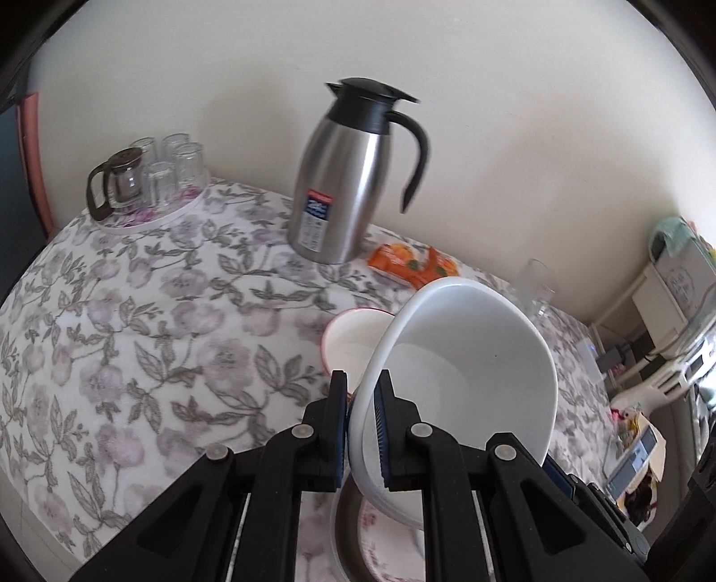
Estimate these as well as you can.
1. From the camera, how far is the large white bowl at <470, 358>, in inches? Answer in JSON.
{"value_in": 5.9}
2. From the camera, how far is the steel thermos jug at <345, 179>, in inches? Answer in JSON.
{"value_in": 12.8}
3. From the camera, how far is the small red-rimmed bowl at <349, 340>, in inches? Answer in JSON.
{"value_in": 13.0}
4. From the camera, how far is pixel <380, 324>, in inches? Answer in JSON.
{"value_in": 12.5}
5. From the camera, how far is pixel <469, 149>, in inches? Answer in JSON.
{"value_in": 15.9}
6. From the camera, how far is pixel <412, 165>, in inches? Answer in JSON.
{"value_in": 17.8}
